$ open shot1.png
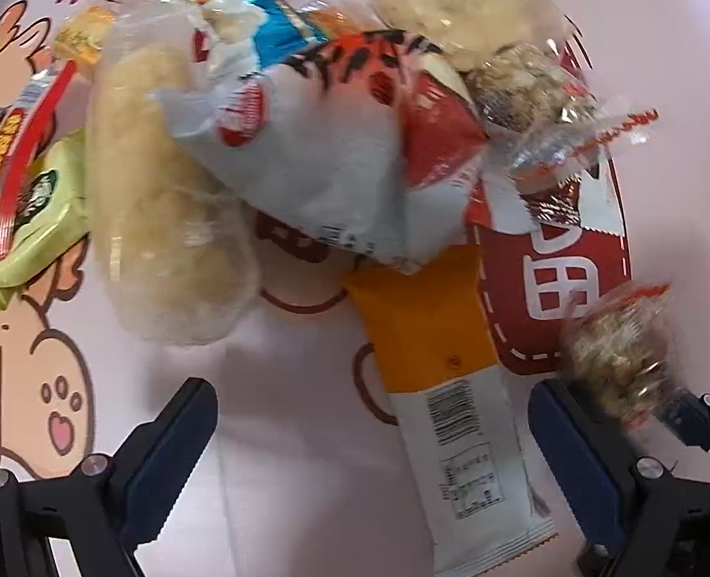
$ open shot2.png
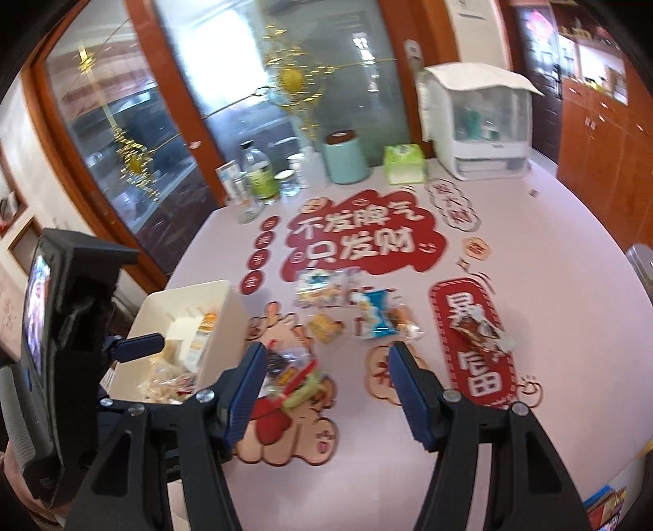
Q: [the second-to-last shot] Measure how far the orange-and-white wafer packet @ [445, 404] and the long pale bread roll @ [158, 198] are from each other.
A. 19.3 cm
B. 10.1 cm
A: B
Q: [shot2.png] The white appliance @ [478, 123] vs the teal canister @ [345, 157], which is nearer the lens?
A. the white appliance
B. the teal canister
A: A
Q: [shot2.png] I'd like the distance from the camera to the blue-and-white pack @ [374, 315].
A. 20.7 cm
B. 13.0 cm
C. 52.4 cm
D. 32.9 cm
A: D
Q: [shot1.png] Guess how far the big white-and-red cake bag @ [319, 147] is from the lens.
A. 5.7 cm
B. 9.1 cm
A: B
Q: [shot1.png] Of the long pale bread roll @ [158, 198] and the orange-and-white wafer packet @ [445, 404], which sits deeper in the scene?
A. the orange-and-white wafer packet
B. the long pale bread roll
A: A
